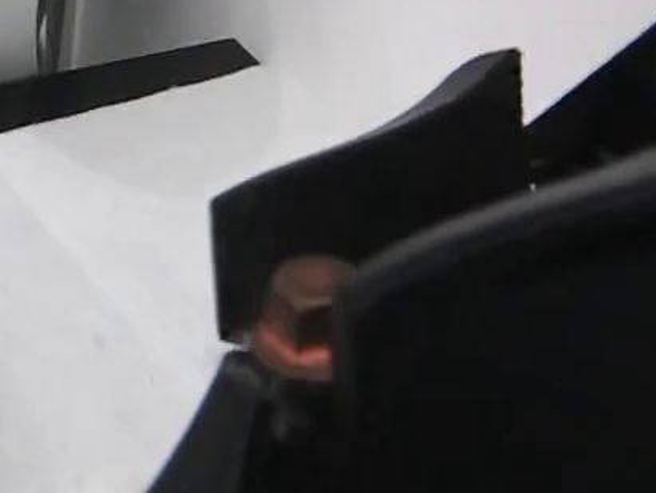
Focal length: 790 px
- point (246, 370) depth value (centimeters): 11
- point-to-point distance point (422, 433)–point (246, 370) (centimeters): 3
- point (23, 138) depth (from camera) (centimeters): 50
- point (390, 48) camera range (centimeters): 59
